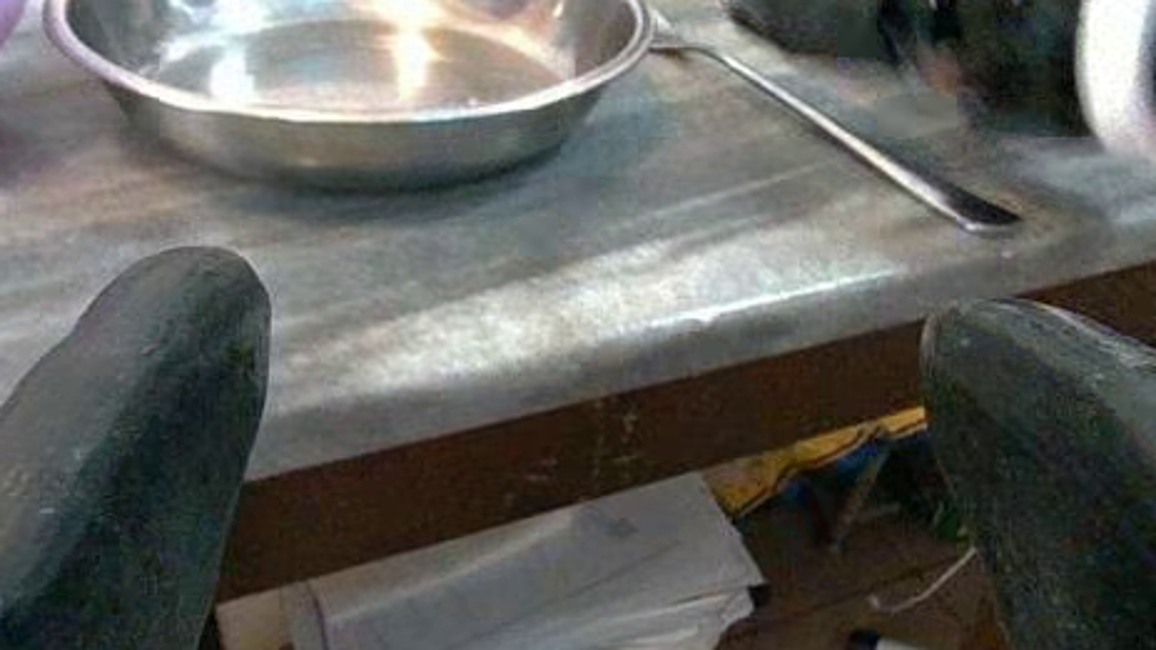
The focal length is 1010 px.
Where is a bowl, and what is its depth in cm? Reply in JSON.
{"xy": [342, 33], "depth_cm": 30.4}
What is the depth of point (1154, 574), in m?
0.066
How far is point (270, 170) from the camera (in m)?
0.232
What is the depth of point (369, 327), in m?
0.203
